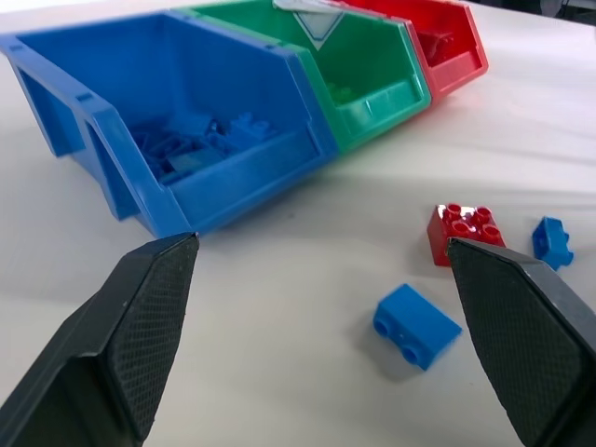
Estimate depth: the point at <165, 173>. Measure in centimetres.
23.5

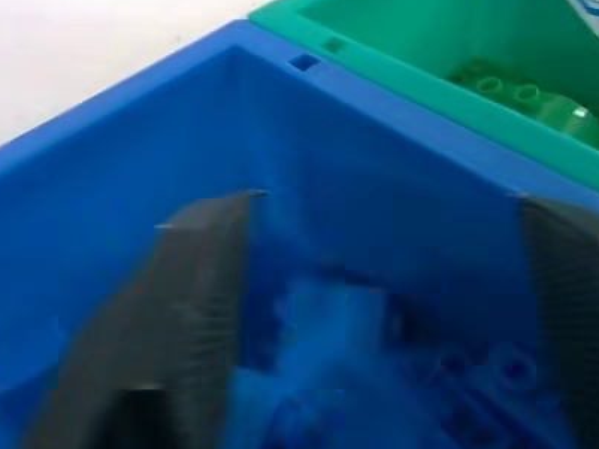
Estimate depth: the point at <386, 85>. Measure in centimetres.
14.7

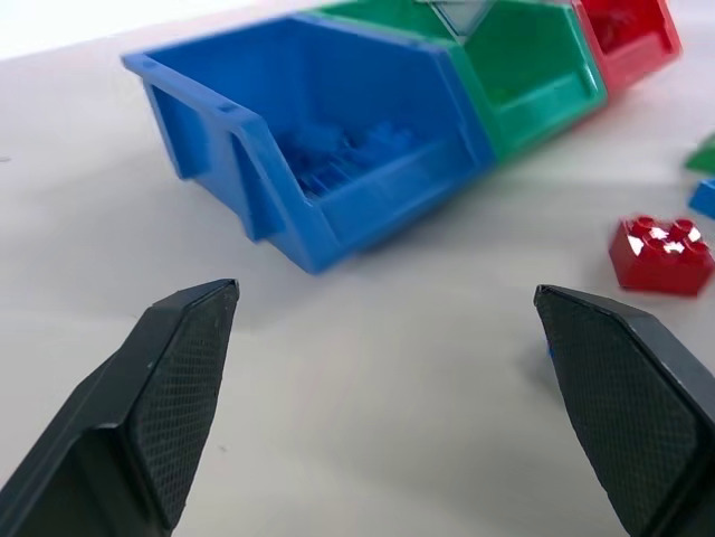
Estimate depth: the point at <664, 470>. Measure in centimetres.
6.2

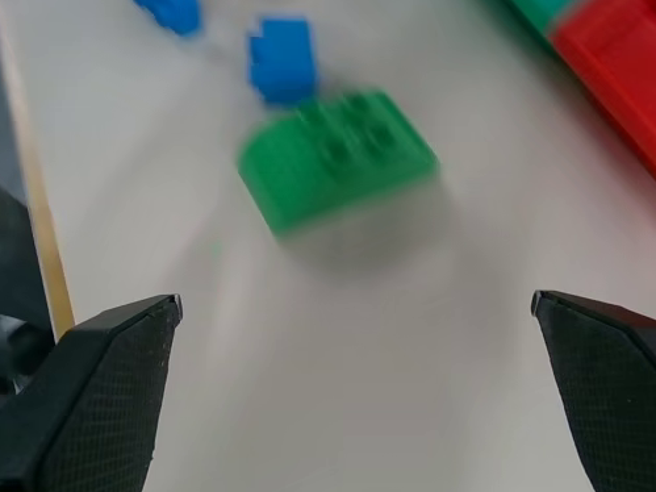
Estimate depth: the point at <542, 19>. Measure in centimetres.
20.1

